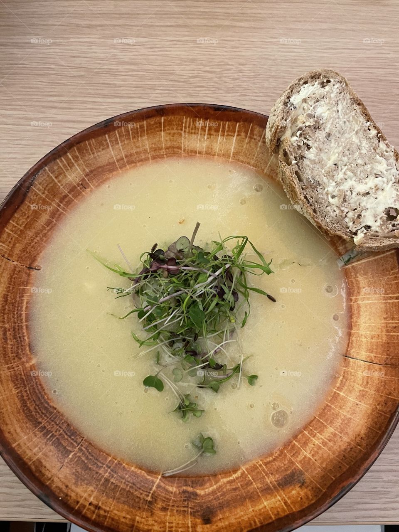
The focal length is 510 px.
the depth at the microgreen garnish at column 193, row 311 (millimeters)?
About 265 millimeters from the camera.
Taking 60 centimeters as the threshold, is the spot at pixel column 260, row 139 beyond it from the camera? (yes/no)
No
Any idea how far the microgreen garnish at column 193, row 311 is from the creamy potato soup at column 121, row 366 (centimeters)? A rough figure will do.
About 5 centimeters.
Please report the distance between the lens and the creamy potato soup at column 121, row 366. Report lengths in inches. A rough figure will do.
The depth is 11 inches.
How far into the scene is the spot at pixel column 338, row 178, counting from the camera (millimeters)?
Roughly 273 millimeters from the viewpoint.
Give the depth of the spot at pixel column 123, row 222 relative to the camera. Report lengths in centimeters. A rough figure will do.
Its depth is about 29 centimeters.
